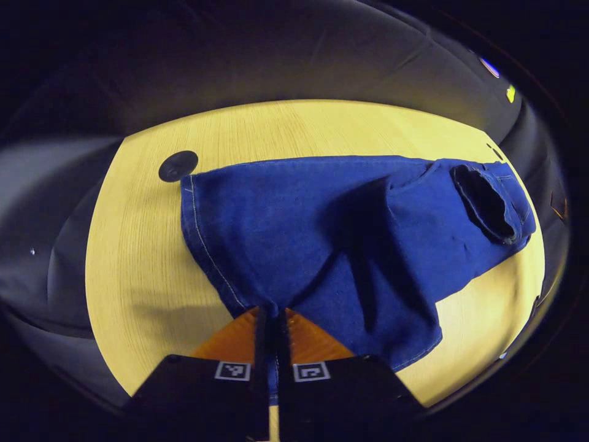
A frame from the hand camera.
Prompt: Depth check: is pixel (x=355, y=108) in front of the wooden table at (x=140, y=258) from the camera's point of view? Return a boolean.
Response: False

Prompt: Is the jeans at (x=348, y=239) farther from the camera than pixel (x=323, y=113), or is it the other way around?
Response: Pixel (x=323, y=113)

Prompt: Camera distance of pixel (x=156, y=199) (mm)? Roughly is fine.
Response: About 170 mm

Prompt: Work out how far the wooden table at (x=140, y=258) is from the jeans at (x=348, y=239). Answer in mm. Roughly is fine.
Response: About 193 mm

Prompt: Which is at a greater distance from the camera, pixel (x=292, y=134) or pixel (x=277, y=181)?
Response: Pixel (x=292, y=134)

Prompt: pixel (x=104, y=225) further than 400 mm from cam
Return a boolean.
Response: False

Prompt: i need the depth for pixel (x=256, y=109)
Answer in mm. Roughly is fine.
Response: About 237 mm

